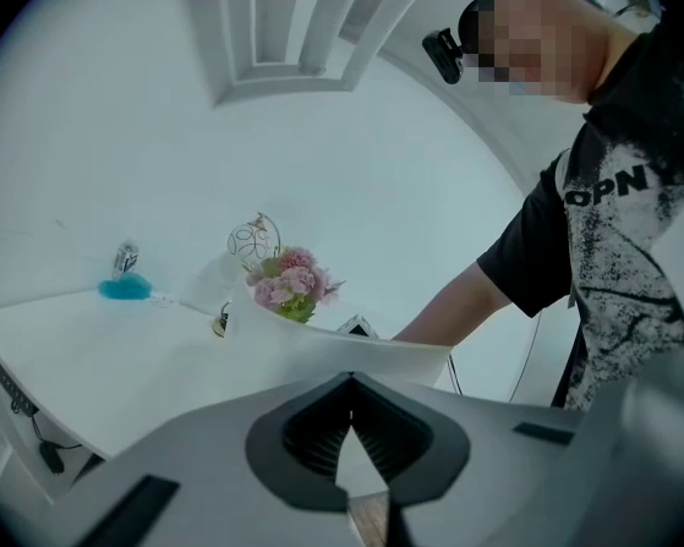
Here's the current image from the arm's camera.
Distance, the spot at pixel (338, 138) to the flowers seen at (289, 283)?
81.0 cm.
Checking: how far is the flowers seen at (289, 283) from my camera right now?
22.4 cm.
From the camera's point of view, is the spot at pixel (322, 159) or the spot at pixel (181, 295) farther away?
The spot at pixel (322, 159).
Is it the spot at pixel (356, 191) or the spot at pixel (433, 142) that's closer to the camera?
The spot at pixel (356, 191).
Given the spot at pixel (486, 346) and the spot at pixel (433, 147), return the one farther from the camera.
The spot at pixel (486, 346).
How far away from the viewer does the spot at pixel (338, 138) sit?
73.8 cm.
